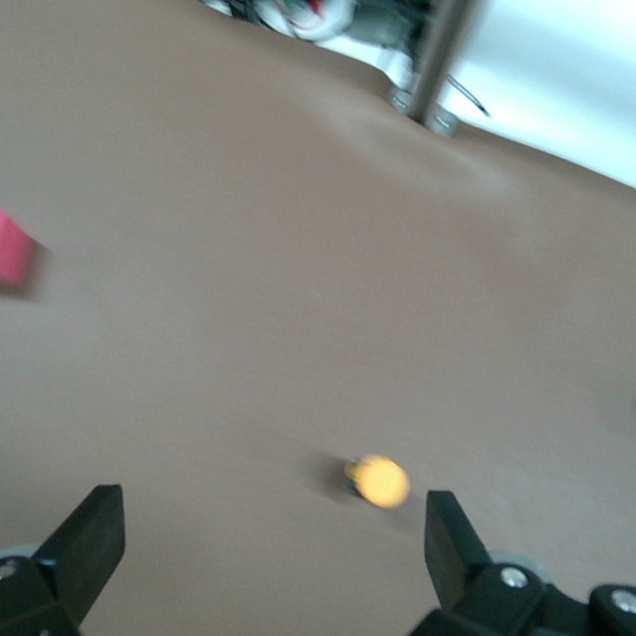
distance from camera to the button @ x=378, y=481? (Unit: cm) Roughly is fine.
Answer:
41 cm
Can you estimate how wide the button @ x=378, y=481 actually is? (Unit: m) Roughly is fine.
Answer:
0.04 m
